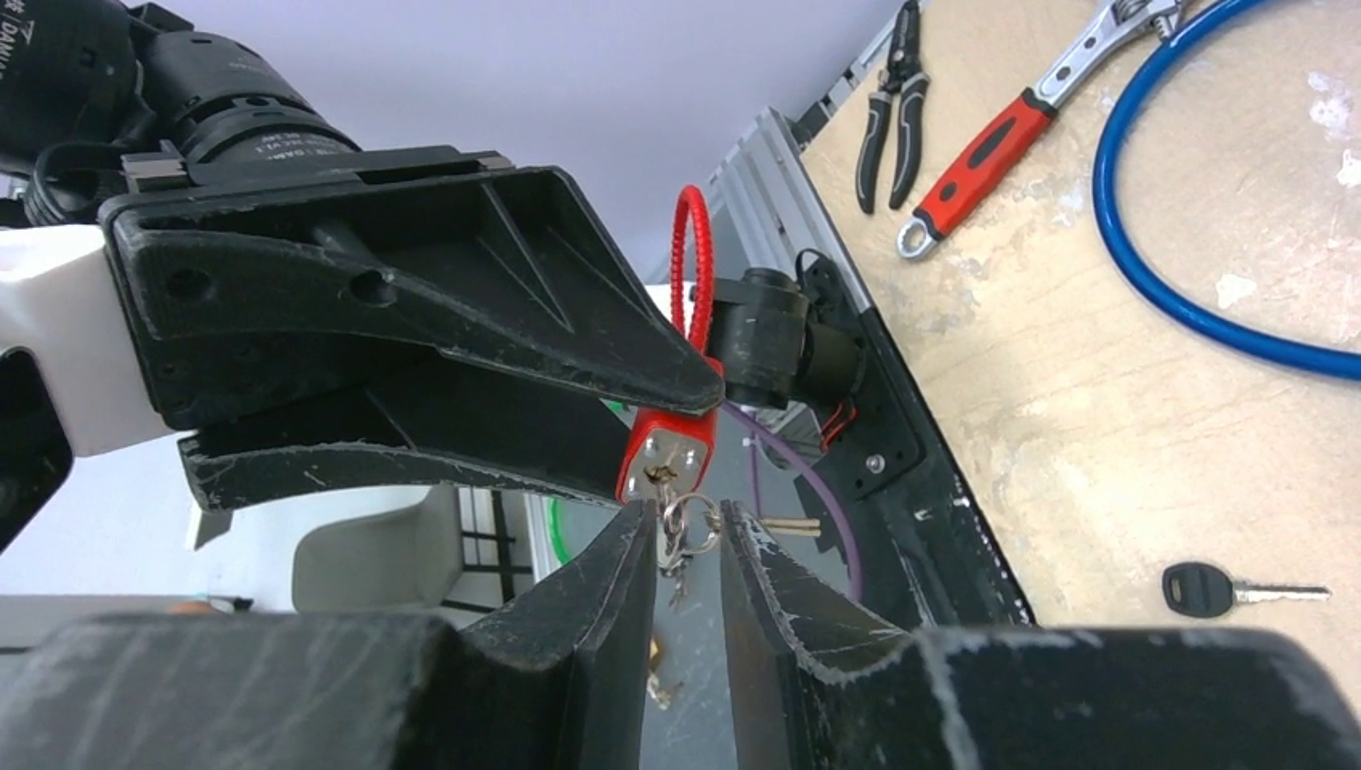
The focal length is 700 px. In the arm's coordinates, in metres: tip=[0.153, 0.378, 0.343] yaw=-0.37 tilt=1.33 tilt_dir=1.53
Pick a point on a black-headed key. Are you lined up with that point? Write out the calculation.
Black-headed key: at (1202, 592)
Spot straight below the gripper: (1224, 590)
Offset right in the image ≈ -0.009 m
Offset up in the image ≈ 0.000 m
Image right, in the arm's axes = (cos(yaw), sin(yaw)) = (cos(-0.37), sin(-0.37)) = (0.932, -0.362)
Image up, in the arm's axes = (-sin(yaw), cos(yaw)) = (0.362, 0.932)
Move = offset right · image right + offset up · image up = -0.009 · (0.932, -0.362) + 0.000 · (0.362, 0.932) = (-0.008, 0.003) m
Target = tip + move = (0.153, 0.378) + (-0.008, 0.003) = (0.145, 0.381) m
Distance to move = √((-0.008)² + 0.003²) = 0.009 m
Lined up (within 0.02 m)? 0.009 < 0.02, so yes
